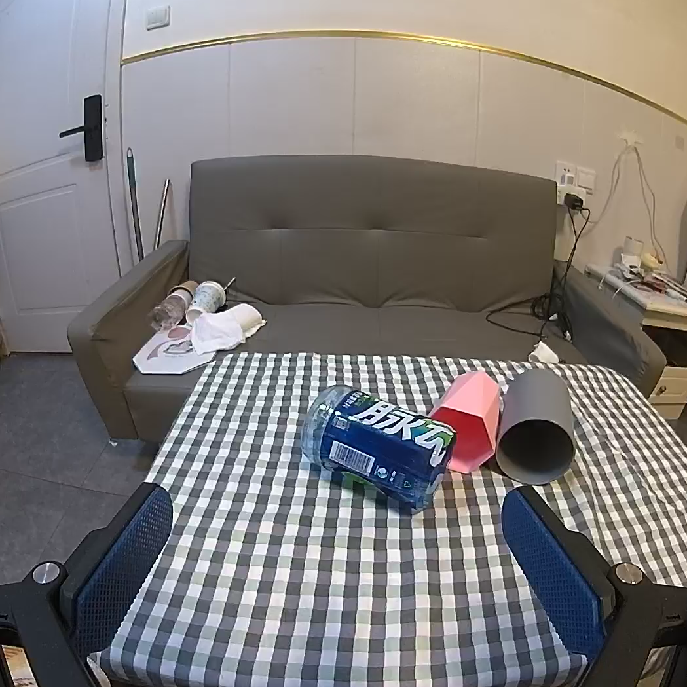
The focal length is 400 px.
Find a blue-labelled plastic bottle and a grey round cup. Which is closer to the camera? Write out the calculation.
Blue-labelled plastic bottle: at (396, 449), depth ≈ 28.0 cm
Grey round cup: at (534, 434), depth ≈ 35.5 cm
Depths: 28.0 < 35.5
Answer: blue-labelled plastic bottle
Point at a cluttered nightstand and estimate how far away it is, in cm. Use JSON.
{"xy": [680, 328], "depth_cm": 95.9}
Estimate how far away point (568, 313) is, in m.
1.078
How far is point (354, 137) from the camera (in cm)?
110.1
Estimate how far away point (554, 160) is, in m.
1.083
